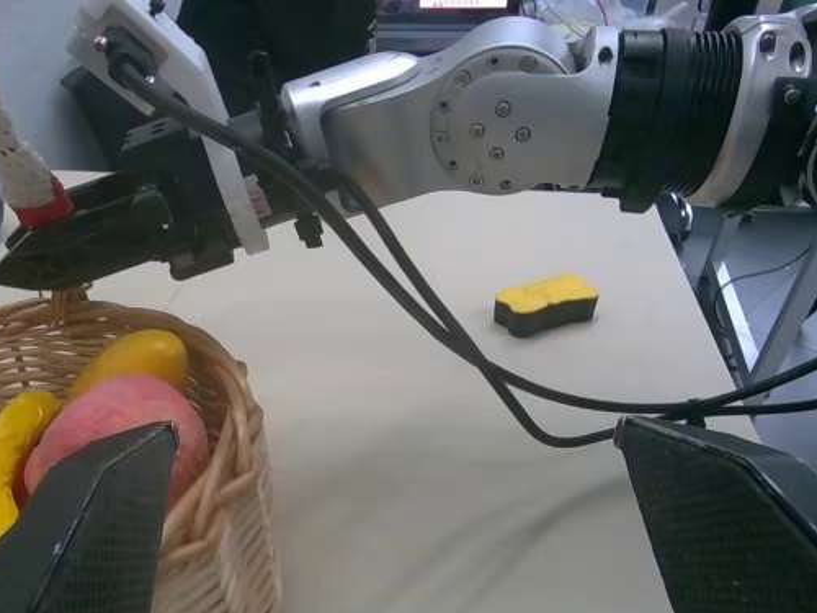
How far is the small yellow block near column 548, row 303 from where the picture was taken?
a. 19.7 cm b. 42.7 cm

b

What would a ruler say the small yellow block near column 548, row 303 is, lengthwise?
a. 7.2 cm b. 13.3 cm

a

